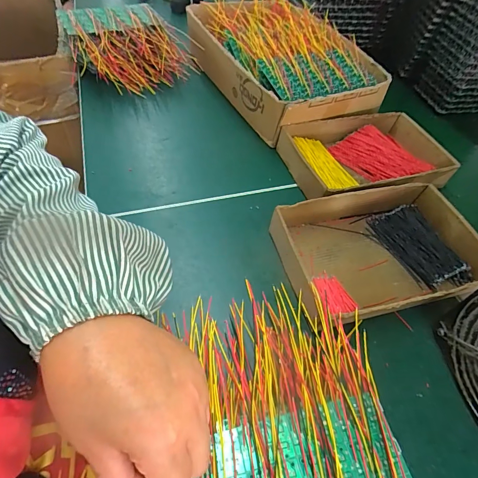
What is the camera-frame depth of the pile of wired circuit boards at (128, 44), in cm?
61.8
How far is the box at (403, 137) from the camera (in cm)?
49.8
